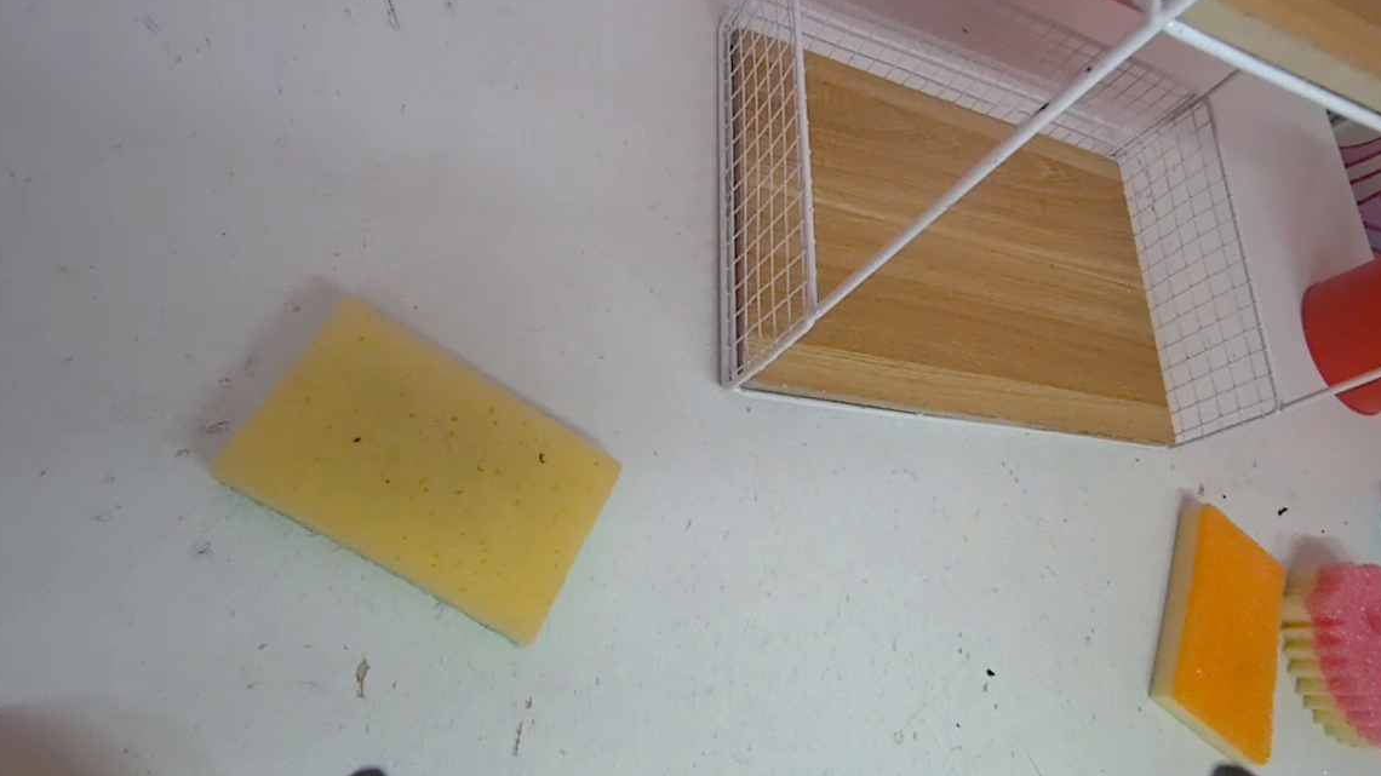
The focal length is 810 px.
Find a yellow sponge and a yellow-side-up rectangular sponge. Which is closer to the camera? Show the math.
Yellow sponge: at (1219, 634), depth: about 44.9 cm
Yellow-side-up rectangular sponge: at (388, 448), depth: about 27.9 cm
Comparison: 27.9 < 44.9
Closer: yellow-side-up rectangular sponge
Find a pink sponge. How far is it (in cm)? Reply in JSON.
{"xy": [1357, 634], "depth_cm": 47.4}
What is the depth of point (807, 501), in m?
0.373
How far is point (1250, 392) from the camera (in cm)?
56.1
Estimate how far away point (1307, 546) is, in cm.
54.0
